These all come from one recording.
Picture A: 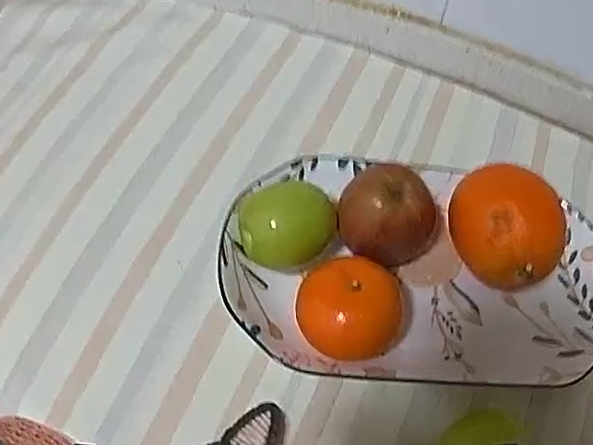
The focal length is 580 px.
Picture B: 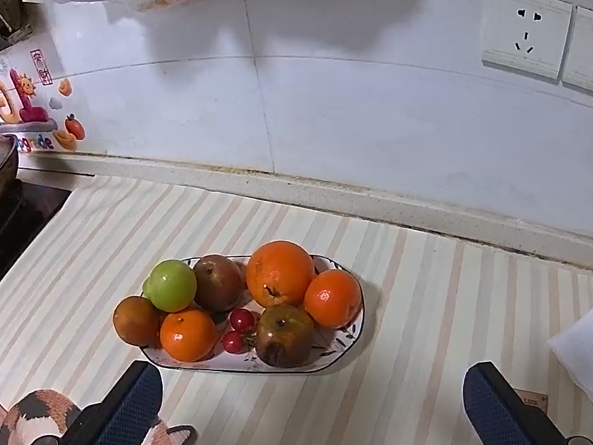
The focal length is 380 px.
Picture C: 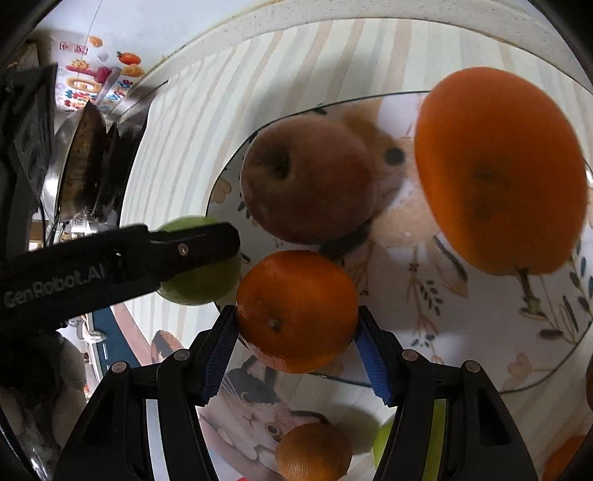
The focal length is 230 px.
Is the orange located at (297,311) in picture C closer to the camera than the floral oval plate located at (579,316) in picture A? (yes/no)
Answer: Yes
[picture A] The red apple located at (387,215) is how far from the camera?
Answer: 13.1 in
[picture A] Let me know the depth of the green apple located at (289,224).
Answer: 13.2 in
